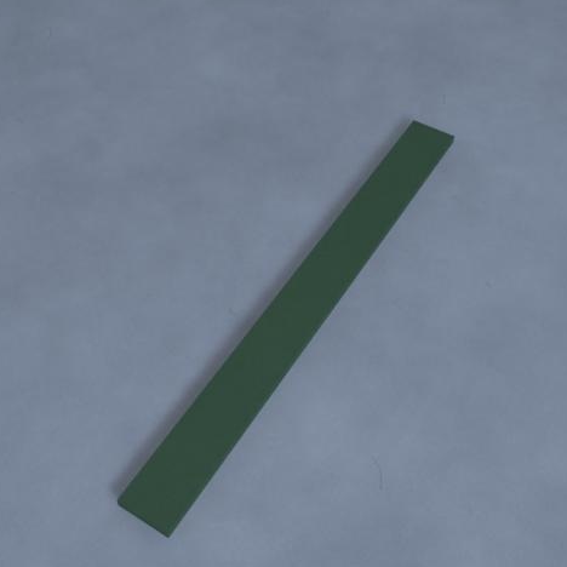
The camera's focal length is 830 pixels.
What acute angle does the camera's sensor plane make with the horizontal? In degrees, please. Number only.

38

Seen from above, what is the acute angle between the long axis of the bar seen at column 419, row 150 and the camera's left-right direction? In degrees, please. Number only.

59

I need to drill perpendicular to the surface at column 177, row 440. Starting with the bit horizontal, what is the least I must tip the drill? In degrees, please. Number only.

90

